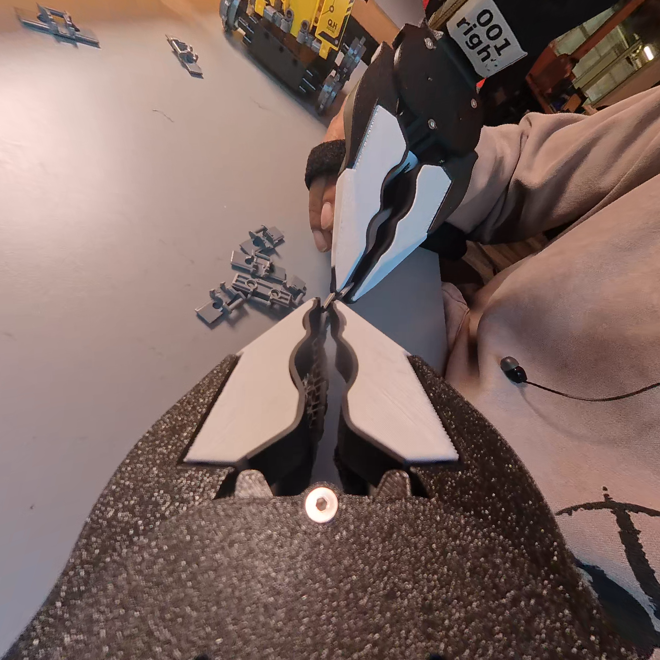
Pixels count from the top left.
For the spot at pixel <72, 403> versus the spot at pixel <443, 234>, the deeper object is the spot at pixel <443, 234>.
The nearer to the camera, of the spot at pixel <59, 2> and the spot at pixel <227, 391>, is the spot at pixel <227, 391>.
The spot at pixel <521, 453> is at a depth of 188 mm.
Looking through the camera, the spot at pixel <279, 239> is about 212 mm away.
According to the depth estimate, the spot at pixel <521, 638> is 38 mm from the camera.
